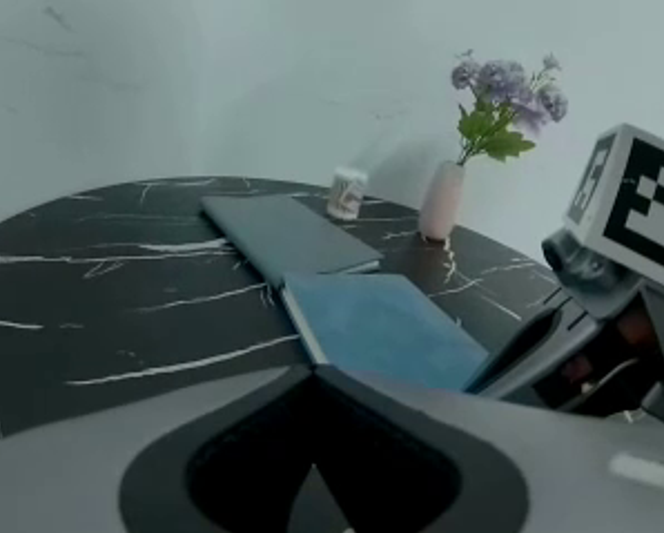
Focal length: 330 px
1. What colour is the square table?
The table is round, not square, and it is black with white veins.
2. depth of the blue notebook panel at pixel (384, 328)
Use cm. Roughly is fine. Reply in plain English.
Approximately 28 centimetres.
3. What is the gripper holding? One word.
Nothing
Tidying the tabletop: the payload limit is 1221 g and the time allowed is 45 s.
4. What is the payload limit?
1221 g
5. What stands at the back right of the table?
A pale pink vase of purple flowers
